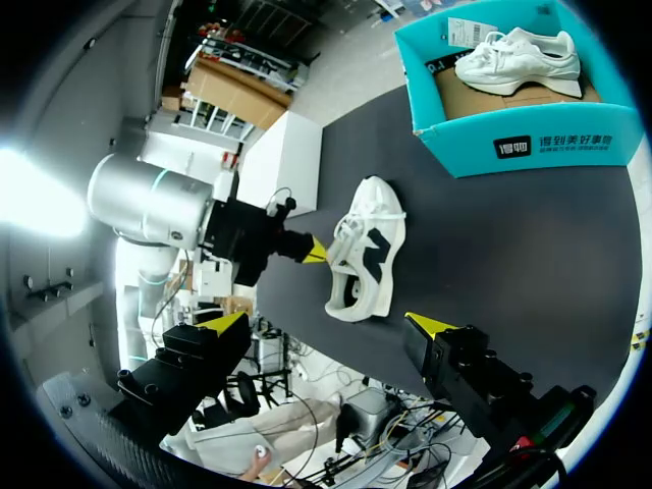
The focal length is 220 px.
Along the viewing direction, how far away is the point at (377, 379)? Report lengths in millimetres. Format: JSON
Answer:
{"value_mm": 388}
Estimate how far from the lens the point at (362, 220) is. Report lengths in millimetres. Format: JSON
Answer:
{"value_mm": 390}
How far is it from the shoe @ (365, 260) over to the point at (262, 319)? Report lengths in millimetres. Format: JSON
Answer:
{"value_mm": 2185}
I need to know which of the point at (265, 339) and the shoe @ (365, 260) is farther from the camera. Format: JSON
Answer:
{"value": "point at (265, 339)"}
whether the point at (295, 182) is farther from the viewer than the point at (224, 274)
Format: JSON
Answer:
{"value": false}
